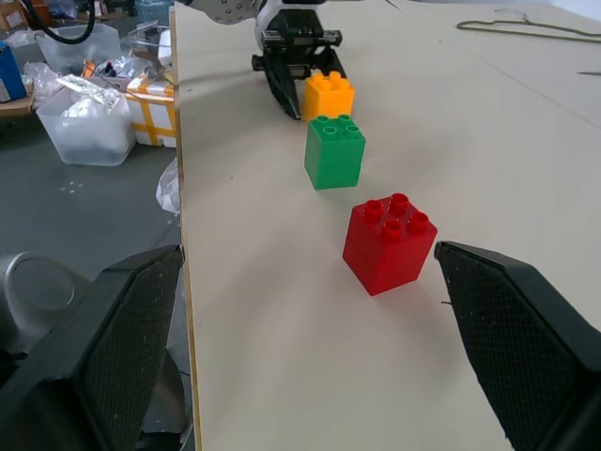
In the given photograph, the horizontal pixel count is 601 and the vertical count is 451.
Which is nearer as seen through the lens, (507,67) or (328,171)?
(328,171)

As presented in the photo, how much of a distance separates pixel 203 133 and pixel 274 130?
0.207 feet

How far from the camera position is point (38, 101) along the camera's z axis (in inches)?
53.67

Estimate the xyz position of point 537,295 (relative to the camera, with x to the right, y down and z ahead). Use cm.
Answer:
(4.6, 1.4, 6.9)

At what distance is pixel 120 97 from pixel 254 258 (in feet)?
4.503

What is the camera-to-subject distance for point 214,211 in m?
0.249

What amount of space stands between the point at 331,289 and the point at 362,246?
3.0cm

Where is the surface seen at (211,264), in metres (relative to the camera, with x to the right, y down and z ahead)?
(-0.048, 0.023, 0.214)

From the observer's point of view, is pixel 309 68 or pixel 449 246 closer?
pixel 449 246

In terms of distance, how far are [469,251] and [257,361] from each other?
0.115 metres

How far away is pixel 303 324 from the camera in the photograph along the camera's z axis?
0.186 m

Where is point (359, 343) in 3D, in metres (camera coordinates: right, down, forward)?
(0.031, 0.058, 0.179)

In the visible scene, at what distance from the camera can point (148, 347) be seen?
7.8 centimetres

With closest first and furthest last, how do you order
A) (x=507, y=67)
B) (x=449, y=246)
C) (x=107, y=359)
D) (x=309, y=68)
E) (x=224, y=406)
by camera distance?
1. (x=107, y=359)
2. (x=449, y=246)
3. (x=224, y=406)
4. (x=309, y=68)
5. (x=507, y=67)

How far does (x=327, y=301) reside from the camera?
0.198 m

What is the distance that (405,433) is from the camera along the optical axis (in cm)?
14.7

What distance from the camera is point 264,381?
0.536 ft

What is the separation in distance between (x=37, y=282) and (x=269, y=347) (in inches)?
10.77

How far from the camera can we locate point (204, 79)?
41.1 cm

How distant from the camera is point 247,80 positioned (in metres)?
0.414

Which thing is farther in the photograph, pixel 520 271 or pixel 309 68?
pixel 309 68

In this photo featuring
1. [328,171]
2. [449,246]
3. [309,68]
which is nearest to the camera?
[449,246]

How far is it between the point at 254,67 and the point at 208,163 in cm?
14.6
